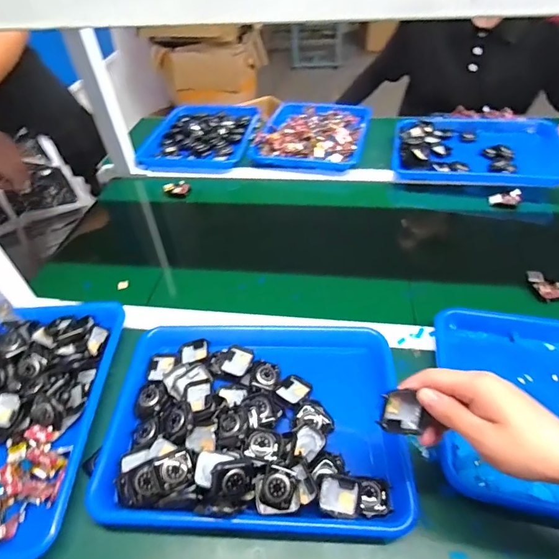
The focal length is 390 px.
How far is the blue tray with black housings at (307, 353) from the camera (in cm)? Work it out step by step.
Opposite edges: (87, 484), (418, 499)
True size ≈ 39.1 cm
Apparent size = √((418 - 87)² + (499 - 484)²) = 331 px
Distance from the camera = focal length × true size / apparent size = 390 × 39.1 / 331 = 46.1 cm
